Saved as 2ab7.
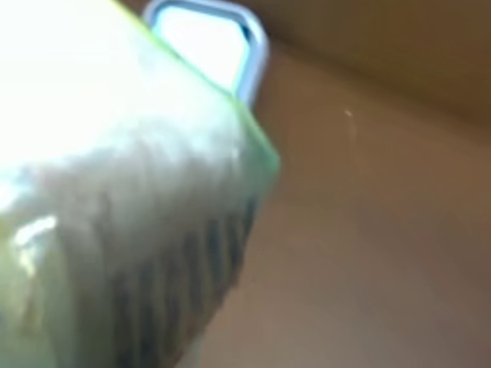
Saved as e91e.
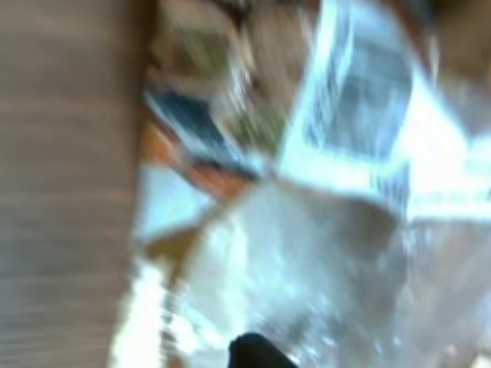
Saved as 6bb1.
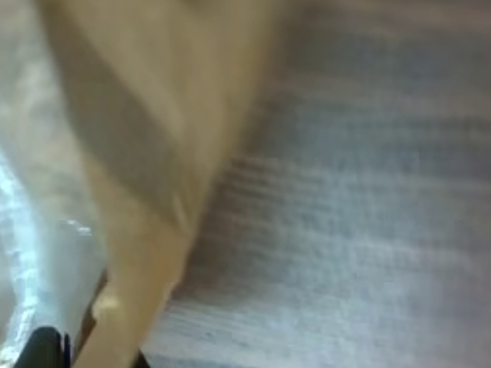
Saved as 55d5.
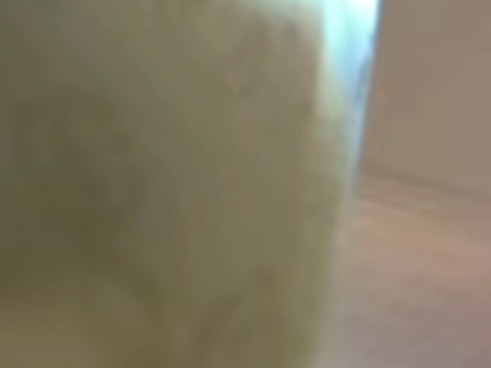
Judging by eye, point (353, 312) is four hundred forty-one millimetres from the camera.
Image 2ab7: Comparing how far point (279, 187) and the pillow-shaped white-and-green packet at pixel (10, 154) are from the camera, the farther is point (279, 187).
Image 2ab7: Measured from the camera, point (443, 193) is five hundred nine millimetres away.
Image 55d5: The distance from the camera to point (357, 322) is four hundred forty millimetres.
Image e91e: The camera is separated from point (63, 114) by one hundred twenty-nine millimetres.
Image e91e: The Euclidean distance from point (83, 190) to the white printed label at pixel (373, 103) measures sixty-four millimetres.
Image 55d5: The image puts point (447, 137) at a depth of four hundred forty-seven millimetres.
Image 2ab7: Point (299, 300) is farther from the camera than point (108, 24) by three hundred eighty-nine millimetres.
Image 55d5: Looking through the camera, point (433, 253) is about four hundred eighty-two millimetres away.
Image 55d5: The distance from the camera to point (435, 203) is five hundred three millimetres.
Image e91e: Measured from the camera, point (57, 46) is one hundred twenty-one millimetres away.
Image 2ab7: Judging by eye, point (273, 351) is four hundred fifty millimetres from the camera.
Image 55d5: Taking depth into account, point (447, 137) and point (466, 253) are ninety-three millimetres apart.
